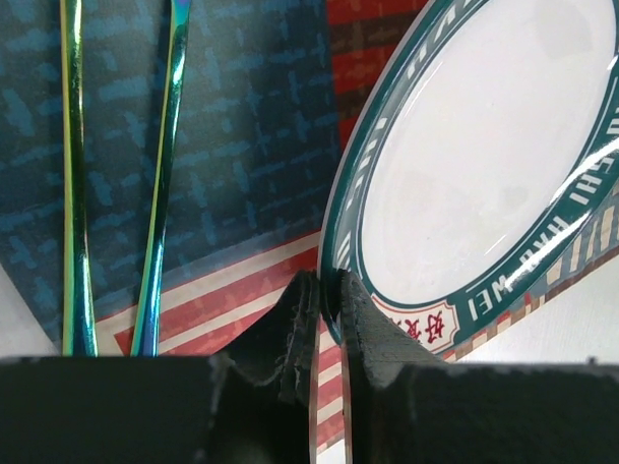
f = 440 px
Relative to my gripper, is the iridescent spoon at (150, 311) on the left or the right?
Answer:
Left, judging by the image.
